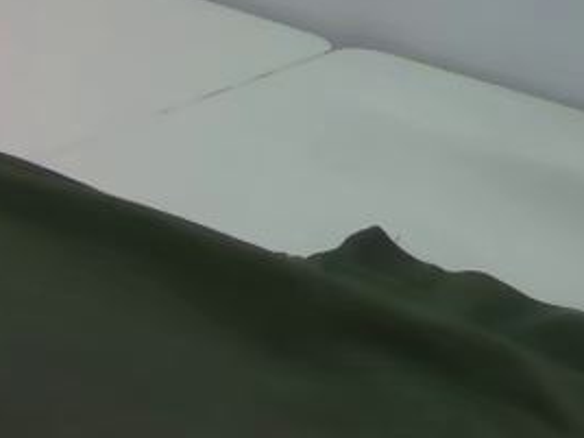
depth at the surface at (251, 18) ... 36.7 inches
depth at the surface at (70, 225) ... 21.8 inches
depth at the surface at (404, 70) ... 34.1 inches
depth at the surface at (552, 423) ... 17.9 inches
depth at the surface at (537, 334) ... 20.6 inches
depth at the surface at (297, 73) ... 32.5 inches
